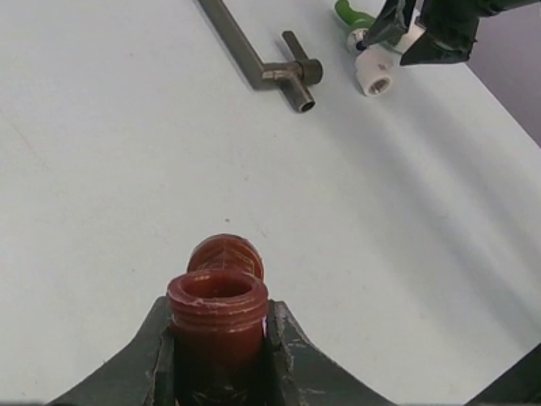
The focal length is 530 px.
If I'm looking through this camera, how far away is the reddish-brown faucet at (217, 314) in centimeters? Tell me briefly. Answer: About 11.2 cm from the camera.
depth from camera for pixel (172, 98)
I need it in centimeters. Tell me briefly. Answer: It's 54.7 cm away.
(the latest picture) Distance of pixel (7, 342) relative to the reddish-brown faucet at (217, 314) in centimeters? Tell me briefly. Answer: Roughly 29.8 cm.
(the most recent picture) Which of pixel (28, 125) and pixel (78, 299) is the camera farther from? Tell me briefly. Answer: I'd go with pixel (28, 125).
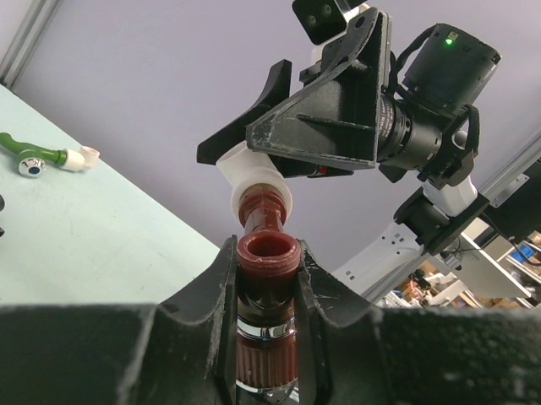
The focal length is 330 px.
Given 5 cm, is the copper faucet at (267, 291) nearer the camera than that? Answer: no
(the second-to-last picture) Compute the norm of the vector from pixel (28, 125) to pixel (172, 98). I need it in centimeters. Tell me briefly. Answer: ~14.8 cm
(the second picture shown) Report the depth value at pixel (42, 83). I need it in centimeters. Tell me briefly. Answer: About 75.1 cm from the camera.
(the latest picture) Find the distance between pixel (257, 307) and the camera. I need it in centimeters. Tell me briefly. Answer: Roughly 7.3 cm from the viewpoint.
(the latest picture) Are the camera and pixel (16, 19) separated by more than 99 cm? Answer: no
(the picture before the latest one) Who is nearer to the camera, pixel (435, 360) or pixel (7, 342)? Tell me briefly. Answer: Looks like pixel (7, 342).
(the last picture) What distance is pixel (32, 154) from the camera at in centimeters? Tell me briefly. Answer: It's 53.6 cm away.
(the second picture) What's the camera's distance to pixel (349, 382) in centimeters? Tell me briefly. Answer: The camera is 2.9 cm from pixel (349, 382).
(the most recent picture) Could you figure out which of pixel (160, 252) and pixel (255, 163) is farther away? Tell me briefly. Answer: My answer is pixel (160, 252).
